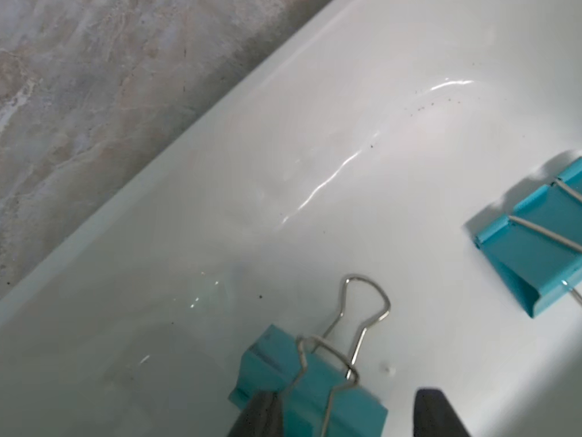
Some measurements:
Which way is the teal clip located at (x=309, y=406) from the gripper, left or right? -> Left.
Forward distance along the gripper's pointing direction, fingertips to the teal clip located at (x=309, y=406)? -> 2.2 centimetres.
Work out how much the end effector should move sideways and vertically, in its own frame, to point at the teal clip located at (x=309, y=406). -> 1.2 centimetres to the left, 3.0 centimetres down.
